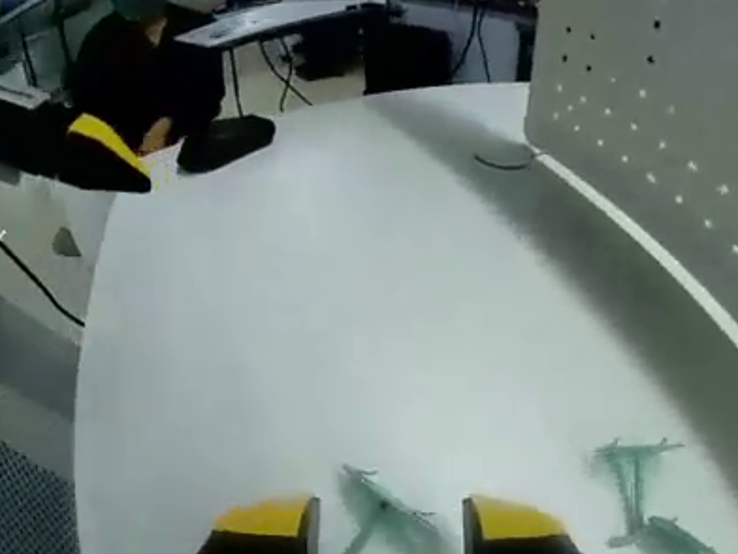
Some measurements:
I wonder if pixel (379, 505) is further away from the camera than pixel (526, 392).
No.
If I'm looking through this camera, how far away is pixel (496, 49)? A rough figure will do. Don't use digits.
Seventy-three inches.
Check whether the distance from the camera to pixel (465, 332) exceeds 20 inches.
No.
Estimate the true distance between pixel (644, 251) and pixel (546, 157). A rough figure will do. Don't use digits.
Five inches.
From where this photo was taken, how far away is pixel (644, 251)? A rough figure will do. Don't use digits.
Nine inches.
